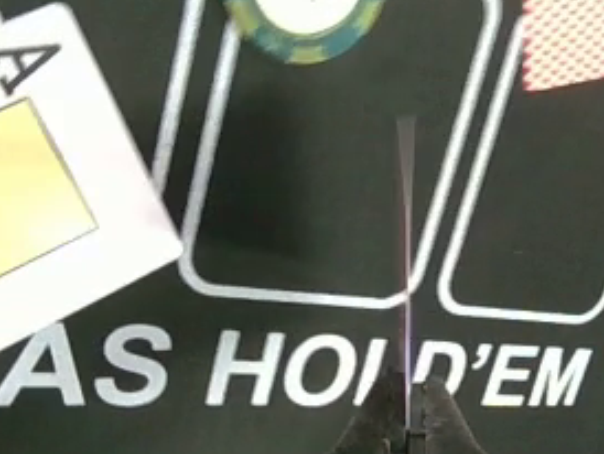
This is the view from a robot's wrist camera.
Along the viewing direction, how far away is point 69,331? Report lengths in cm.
21.0 cm
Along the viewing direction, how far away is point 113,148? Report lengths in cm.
20.0 cm
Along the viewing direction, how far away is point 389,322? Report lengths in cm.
24.8 cm
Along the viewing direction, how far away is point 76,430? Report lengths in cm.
21.9 cm
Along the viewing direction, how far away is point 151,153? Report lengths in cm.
20.4 cm
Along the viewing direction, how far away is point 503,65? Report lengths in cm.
23.5 cm
